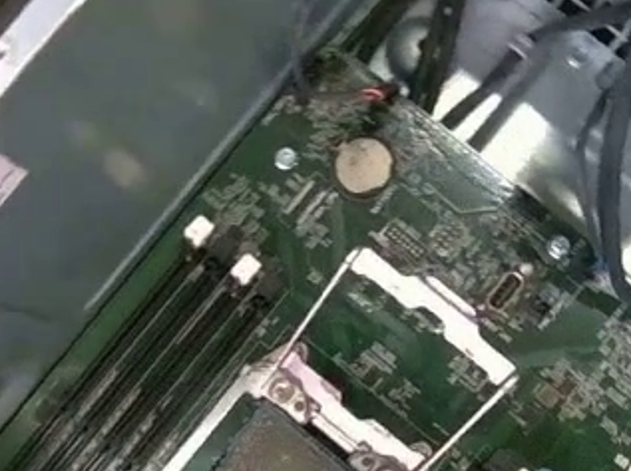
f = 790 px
[request] How far does the spot at pixel x=548, y=42 lie from the point of view of this shot?
[reply] 11.9 in
[request] What's the depth of the spot at pixel x=450, y=267 in this frame?
[reply] 10.9 in
[request] Does the spot at pixel x=100, y=340 lie beyond 20 in of the camera? Write 1 for yes and 0 for no.
[reply] 0
[request] Distance, the spot at pixel x=178, y=48 to the spot at pixel x=450, y=267?
[reply] 4.9 in
[request] Depth estimate for the spot at pixel x=279, y=444, please.
[reply] 10.4 in
[request] Checking: how far is the spot at pixel x=178, y=48 from my camera right now?
[reply] 7.9 in
[request] How far does the spot at pixel x=466, y=136 lie from the point of view of this shot?
[reply] 11.8 in
[request] what depth is the spot at pixel x=94, y=428 at
[reply] 10.6 in
